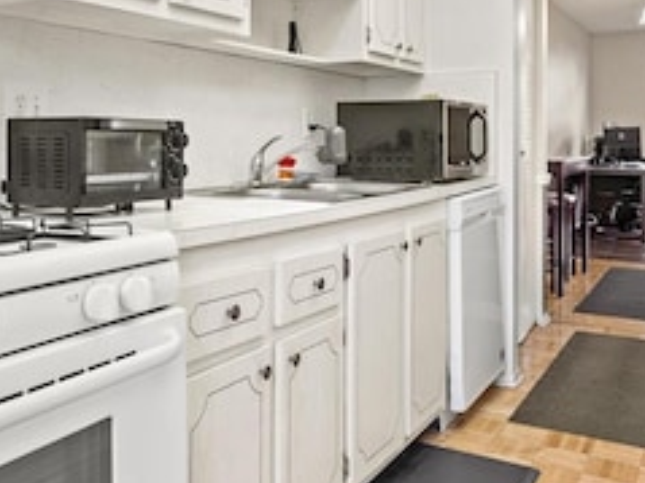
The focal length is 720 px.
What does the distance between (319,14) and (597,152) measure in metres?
5.93

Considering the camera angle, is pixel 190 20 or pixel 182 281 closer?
pixel 182 281

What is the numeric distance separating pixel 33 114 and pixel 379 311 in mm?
1135

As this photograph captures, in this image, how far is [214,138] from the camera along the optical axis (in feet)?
8.04

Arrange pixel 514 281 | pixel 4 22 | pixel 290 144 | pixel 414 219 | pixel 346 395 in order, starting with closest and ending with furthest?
pixel 4 22 < pixel 346 395 < pixel 414 219 < pixel 290 144 < pixel 514 281

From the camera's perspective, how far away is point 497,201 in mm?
3211

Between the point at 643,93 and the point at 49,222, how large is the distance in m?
9.09

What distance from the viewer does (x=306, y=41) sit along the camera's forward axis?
288cm

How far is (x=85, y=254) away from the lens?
1080 mm

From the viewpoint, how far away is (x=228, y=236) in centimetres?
149

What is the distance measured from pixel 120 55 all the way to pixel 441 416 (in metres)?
1.75

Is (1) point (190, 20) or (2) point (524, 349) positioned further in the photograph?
(2) point (524, 349)

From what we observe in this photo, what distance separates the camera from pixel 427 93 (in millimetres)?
3407

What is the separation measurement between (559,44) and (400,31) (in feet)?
16.5

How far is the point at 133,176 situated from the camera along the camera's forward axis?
1.61 meters

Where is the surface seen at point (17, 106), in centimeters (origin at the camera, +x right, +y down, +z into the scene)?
(-76, -34, 171)

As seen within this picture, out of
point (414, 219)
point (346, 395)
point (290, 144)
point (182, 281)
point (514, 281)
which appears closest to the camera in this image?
point (182, 281)

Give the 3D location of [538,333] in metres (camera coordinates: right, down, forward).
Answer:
(1.17, 0.47, 4.16)

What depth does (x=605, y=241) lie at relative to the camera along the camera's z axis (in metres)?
7.50

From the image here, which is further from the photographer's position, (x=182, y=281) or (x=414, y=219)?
(x=414, y=219)

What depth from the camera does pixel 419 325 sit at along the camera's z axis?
2514 mm

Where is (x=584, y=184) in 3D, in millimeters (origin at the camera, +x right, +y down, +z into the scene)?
(2074, -497, 5899)

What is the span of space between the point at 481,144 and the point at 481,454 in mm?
1275
